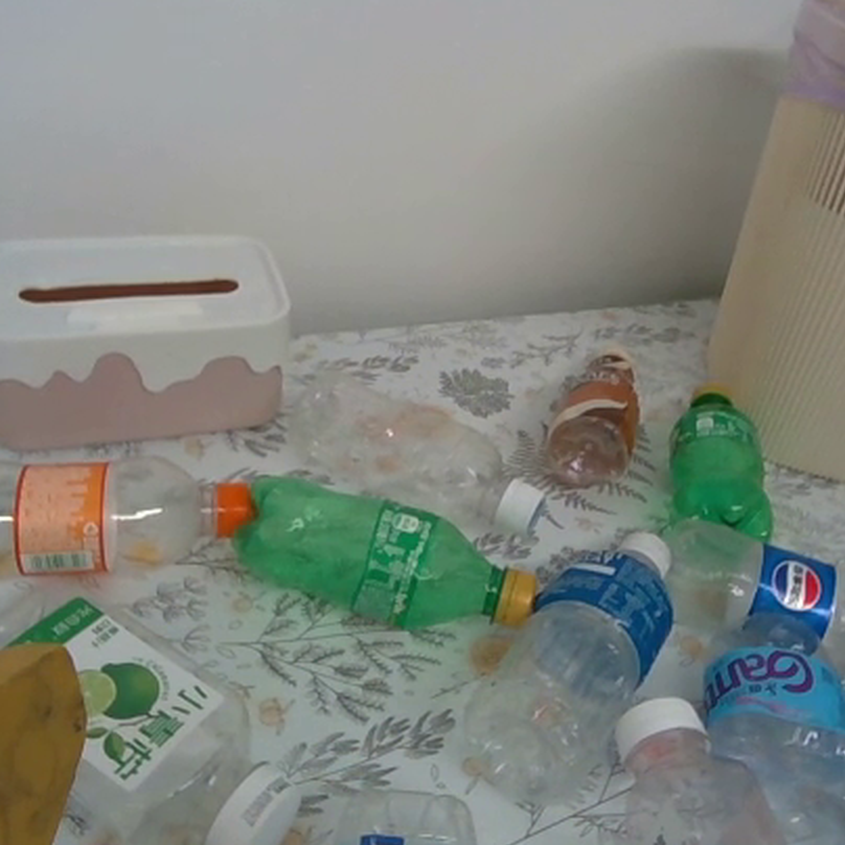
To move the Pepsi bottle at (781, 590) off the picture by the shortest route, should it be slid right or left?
right
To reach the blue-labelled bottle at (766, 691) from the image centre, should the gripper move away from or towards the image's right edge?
towards
